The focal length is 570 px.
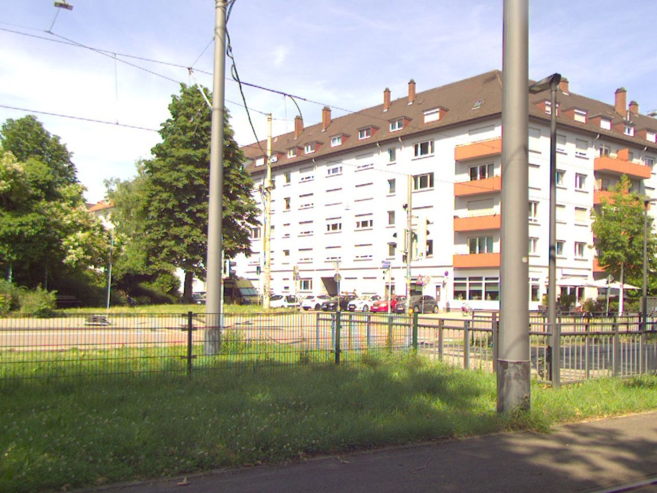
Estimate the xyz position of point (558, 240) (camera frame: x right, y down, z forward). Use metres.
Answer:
(19.75, -0.42, 49.74)

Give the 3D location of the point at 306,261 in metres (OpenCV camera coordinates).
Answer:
(-2.50, 1.63, 61.49)

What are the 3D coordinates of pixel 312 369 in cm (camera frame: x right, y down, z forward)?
(-24, 184, 873)

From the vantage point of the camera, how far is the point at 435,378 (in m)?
8.10

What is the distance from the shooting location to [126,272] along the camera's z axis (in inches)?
1631

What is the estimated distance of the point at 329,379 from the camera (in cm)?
818

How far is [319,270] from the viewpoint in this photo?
60.0 metres

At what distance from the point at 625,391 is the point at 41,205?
29.6 metres

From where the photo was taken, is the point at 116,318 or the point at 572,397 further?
the point at 116,318

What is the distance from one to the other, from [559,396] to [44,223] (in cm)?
2884

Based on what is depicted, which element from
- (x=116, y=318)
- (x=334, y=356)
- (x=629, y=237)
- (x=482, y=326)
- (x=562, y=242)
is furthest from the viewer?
(x=562, y=242)

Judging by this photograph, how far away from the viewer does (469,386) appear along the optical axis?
300 inches

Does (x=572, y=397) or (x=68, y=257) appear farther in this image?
(x=68, y=257)

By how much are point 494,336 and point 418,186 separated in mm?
46210

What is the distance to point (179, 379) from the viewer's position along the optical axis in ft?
26.1

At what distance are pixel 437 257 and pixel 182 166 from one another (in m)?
22.9

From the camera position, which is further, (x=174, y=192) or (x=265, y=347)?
(x=174, y=192)

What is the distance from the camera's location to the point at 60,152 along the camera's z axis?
66763 mm

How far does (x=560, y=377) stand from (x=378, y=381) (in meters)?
2.70

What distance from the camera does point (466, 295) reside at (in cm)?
4737

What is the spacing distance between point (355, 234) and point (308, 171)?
10027 mm

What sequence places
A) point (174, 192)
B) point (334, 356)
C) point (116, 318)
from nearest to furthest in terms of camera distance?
point (334, 356) < point (116, 318) < point (174, 192)

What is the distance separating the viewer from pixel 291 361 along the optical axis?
32.3ft
